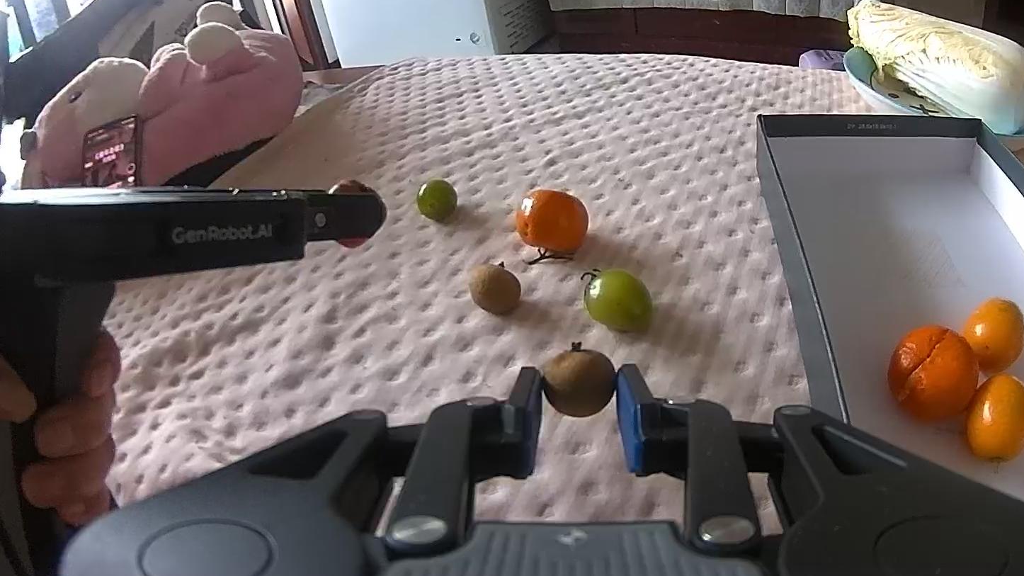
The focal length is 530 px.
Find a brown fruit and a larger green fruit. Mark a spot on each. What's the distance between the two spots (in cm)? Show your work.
Brown fruit: at (579, 383), depth ≈ 13.9 cm
Larger green fruit: at (618, 300), depth ≈ 23.8 cm
Difference across the image ≈ 2.3 cm
Depth difference = 23.8 - 13.9 = 9.9 cm
Straight-line distance = √(difference across the image² + depth difference²) = √(2.3² + 9.9²) = 10.2 cm
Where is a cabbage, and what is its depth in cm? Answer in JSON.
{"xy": [946, 63], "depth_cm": 32.8}
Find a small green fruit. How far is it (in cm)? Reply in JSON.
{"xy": [436, 199], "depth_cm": 33.5}
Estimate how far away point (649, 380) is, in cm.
22.5
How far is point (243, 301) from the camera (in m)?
0.303
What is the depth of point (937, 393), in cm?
16.0
